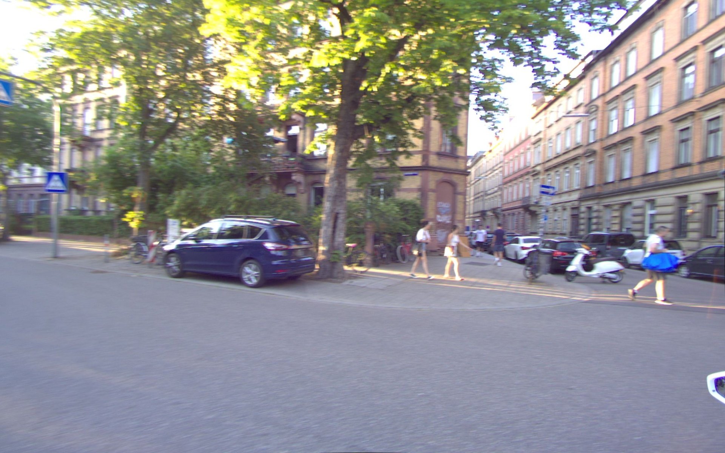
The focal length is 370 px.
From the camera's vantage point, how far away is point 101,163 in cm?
1914

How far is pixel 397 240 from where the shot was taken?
16027 mm

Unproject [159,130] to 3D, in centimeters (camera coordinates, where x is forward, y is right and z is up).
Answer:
(1439, -796, 368)

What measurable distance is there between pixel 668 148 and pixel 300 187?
21962 millimetres

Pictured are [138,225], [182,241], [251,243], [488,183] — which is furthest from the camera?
[488,183]

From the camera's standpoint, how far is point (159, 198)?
1791 centimetres

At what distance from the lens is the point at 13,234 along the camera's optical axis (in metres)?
22.3

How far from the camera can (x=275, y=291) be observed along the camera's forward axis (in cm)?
856

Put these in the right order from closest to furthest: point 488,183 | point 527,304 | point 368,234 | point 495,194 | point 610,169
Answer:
point 527,304, point 368,234, point 610,169, point 495,194, point 488,183

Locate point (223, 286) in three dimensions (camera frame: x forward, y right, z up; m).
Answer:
(8.90, -3.39, -1.32)

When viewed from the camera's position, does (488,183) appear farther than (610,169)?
Yes

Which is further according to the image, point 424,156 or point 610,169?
point 610,169

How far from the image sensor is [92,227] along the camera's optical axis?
69.6 ft

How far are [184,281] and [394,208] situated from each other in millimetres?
9199

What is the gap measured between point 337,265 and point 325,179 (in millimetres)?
2385

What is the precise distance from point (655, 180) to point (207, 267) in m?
25.6

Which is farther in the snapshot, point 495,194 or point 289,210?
point 495,194

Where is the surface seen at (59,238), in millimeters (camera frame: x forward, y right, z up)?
(21154, -17422, -497)

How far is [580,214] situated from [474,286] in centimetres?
2690

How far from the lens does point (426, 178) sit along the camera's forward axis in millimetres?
19838

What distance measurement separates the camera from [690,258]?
15.2 meters

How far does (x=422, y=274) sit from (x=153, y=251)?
9.07 meters

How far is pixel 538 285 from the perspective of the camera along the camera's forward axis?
10.4m
